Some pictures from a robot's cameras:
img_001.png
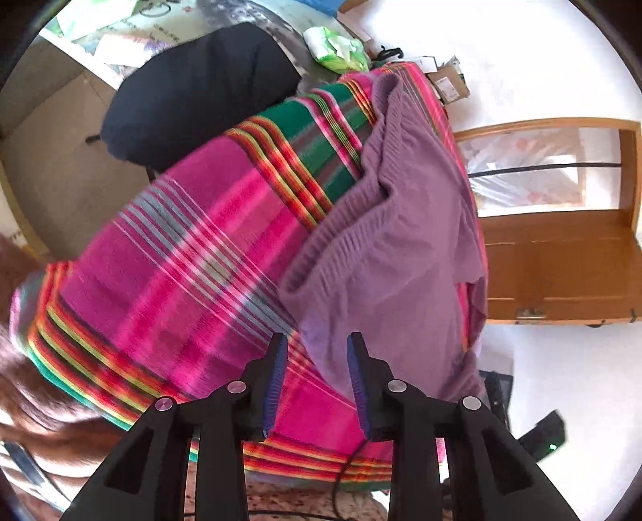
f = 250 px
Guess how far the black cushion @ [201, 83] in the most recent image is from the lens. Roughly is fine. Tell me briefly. That's 8 in.
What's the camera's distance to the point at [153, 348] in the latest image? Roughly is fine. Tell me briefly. About 4 in from the camera.
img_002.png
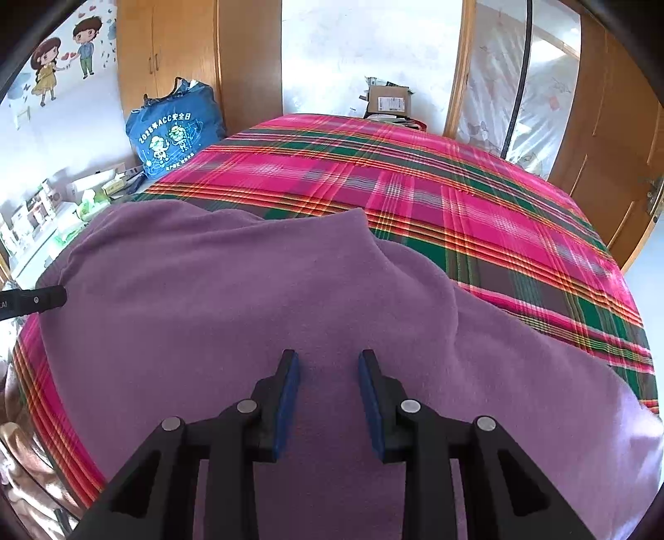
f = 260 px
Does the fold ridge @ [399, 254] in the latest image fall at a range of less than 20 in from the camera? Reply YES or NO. YES
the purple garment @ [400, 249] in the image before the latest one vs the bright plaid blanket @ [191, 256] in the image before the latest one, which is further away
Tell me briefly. The farther one is the purple garment.
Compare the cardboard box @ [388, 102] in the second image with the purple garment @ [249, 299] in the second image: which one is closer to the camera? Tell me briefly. Looks like the purple garment.
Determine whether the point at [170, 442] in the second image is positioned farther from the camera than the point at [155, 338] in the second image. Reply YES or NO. NO
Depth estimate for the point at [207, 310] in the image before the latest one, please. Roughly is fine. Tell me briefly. Depth: 5 in.
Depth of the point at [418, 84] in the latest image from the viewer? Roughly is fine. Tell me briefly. Around 42 in.
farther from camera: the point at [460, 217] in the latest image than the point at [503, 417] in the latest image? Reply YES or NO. YES
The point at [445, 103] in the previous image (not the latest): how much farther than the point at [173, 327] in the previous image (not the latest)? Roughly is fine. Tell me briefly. The point at [445, 103] in the previous image (not the latest) is farther by 37 in.
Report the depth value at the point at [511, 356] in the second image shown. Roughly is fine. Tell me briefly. About 5 in from the camera.
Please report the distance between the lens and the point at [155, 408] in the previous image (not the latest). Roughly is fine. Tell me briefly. Somewhere near 3 in.
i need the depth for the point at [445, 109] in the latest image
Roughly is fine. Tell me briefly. Its depth is about 45 in.
